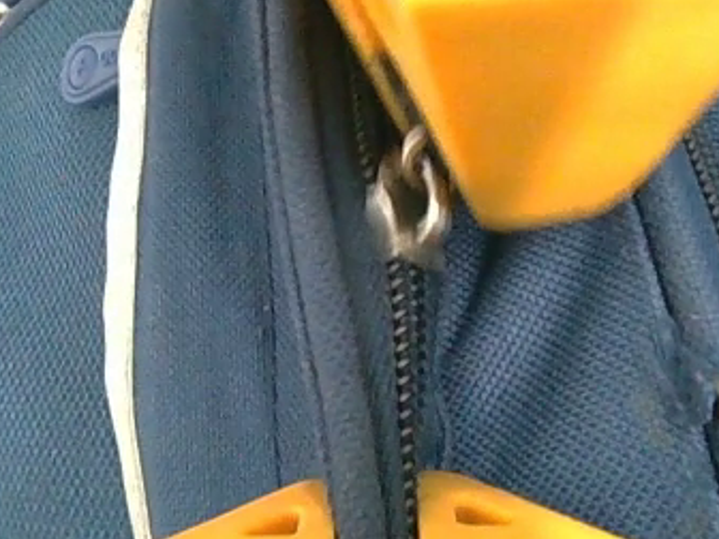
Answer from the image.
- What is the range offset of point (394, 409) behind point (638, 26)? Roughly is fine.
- About 1 inch
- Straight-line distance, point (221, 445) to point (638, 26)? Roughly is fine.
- About 3 inches
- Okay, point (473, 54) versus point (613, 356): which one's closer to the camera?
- Point (473, 54)
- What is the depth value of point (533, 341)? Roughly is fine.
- About 4 inches
